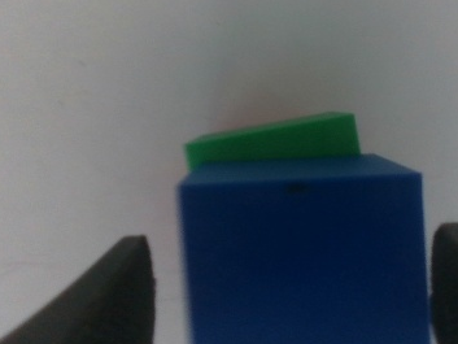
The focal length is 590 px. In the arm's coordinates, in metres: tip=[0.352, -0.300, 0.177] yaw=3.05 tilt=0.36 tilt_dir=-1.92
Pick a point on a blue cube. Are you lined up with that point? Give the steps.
Blue cube: at (304, 268)
Going straight down, the gripper lands at: (298, 278)
Gap right in the image ≈ 0.000 m
Gap up in the image ≈ 0.004 m
Image right, in the arm's axes = (cos(yaw), sin(yaw)) = (cos(3.05), sin(3.05)) = (-0.996, 0.091)
Image up, in the arm's axes = (-sin(yaw), cos(yaw)) = (-0.091, -0.996)
Move = gap right × image right + gap up × image up = 0.000 × (-0.996, 0.091) + 0.004 × (-0.091, -0.996) = (0.000, -0.004) m
New position = tip + move = (0.352, -0.300) + (0.000, -0.004) = (0.352, -0.304) m
Length of the move = √(0.000² + (-0.004)²) = 0.004 m
Lined up (within 0.02 m)? 0.004 < 0.02, so yes
